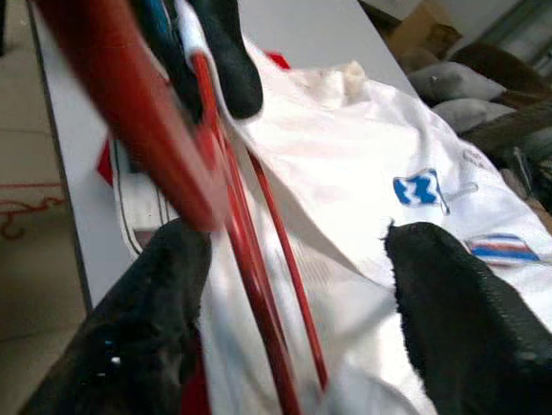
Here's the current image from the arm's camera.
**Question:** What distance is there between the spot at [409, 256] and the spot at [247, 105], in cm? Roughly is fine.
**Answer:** about 8cm

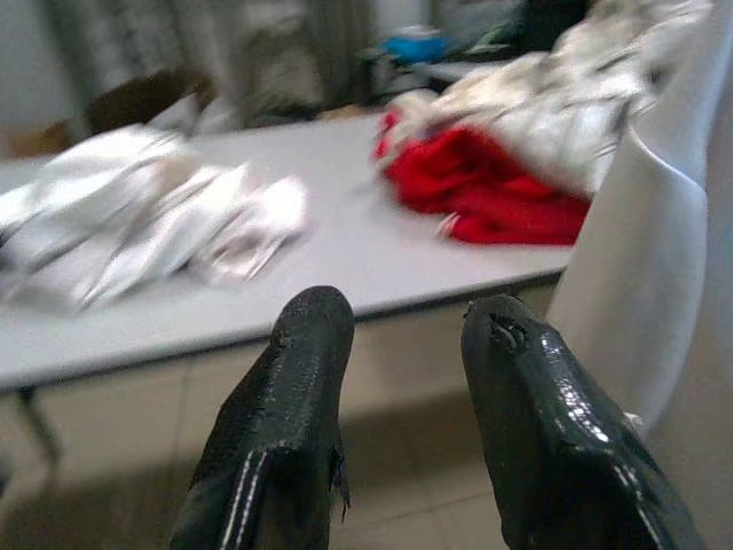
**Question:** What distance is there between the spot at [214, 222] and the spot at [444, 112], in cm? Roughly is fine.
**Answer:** about 29cm

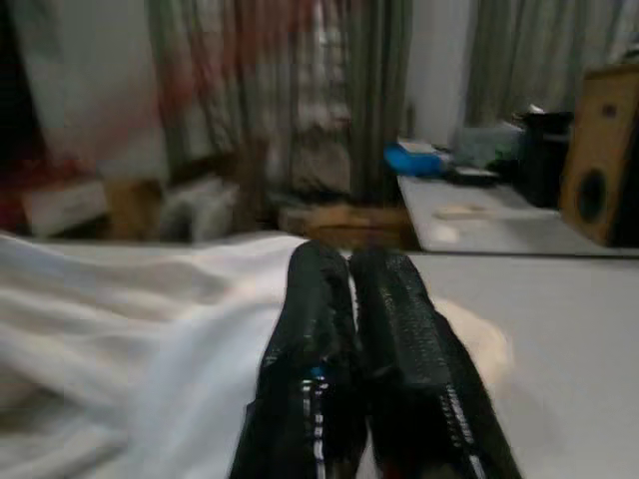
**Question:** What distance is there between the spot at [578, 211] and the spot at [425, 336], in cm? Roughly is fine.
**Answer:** about 101cm

